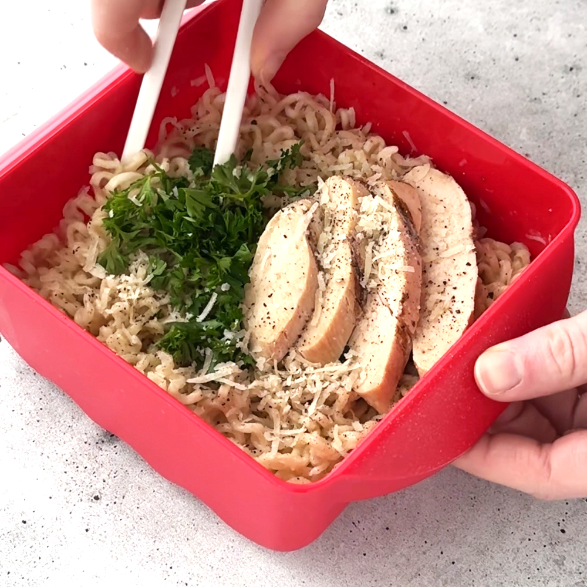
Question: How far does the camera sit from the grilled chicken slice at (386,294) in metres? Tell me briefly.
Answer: About 0.360 metres from the camera.

